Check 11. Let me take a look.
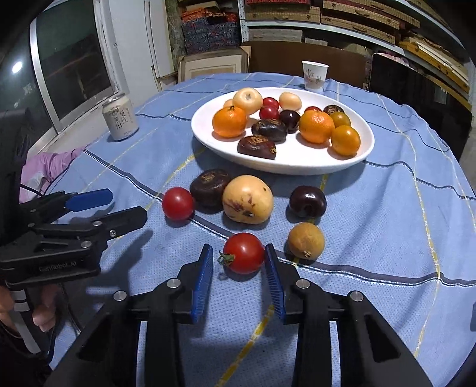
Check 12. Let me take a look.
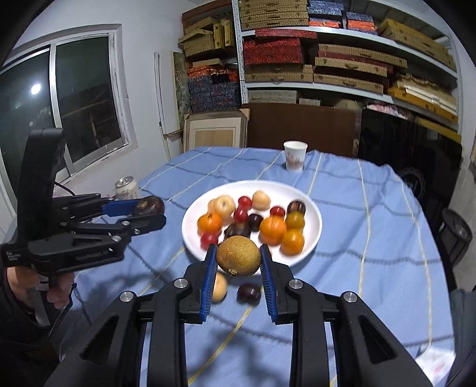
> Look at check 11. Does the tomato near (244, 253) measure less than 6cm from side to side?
Yes
